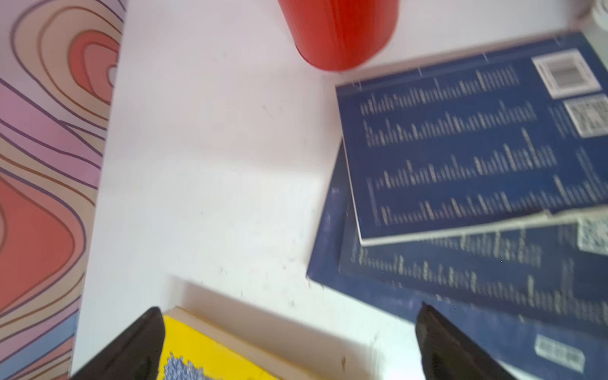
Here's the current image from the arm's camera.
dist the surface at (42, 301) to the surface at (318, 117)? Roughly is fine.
419 mm.
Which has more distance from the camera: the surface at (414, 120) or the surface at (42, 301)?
The surface at (42, 301).
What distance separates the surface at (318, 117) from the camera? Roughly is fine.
257 mm.
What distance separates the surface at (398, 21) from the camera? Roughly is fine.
248 mm.
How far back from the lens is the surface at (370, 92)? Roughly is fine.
219 mm.
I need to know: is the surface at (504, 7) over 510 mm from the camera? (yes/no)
No.
